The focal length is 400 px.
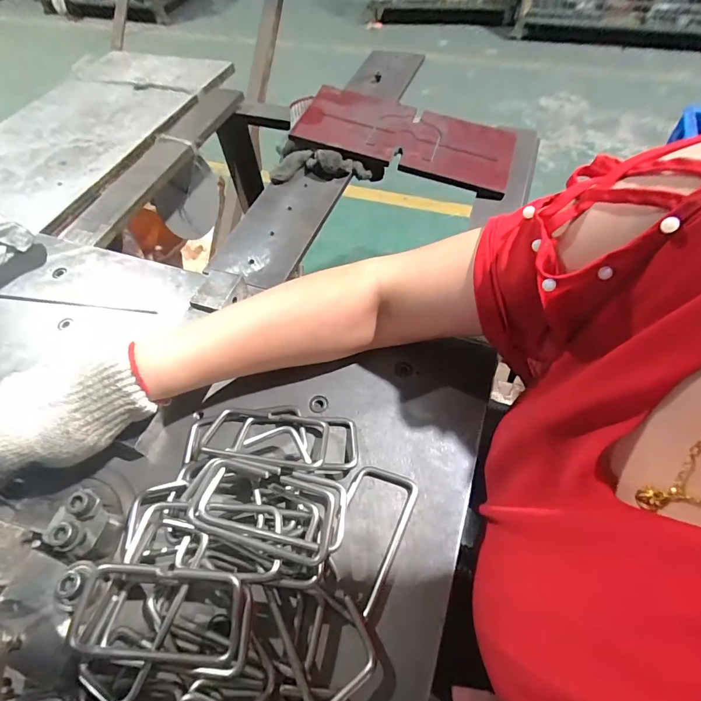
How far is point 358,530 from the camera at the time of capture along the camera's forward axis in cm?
30.9

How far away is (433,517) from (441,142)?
1.692ft

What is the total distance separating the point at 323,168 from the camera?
0.55 meters

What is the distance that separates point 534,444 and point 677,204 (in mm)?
172

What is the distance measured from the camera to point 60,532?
28.3 cm

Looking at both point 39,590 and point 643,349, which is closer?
point 643,349

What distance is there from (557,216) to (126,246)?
0.94 m

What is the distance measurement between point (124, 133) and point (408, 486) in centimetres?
75.7

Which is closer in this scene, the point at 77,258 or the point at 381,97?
the point at 77,258

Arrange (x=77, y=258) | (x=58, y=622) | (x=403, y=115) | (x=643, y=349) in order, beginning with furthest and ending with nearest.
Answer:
(x=403, y=115)
(x=77, y=258)
(x=58, y=622)
(x=643, y=349)

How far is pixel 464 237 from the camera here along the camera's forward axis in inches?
12.89

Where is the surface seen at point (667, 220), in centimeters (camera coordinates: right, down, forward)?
(17.2, -7.1, 21.7)

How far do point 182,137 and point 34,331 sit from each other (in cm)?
41.7

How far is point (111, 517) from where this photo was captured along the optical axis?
0.31m

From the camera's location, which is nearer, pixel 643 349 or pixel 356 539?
pixel 643 349

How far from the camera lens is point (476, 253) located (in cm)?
30.6

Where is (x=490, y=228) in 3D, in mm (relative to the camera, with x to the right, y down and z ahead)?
(108, -94, 309)

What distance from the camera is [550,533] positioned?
243mm

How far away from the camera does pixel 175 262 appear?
102.6 cm

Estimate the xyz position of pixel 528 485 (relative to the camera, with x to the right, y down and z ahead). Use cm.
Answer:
(13.0, 9.9, 29.4)

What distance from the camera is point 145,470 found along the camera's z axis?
341 mm

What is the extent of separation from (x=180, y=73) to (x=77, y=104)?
21.8cm

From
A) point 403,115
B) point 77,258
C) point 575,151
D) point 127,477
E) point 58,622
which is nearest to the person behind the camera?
point 58,622
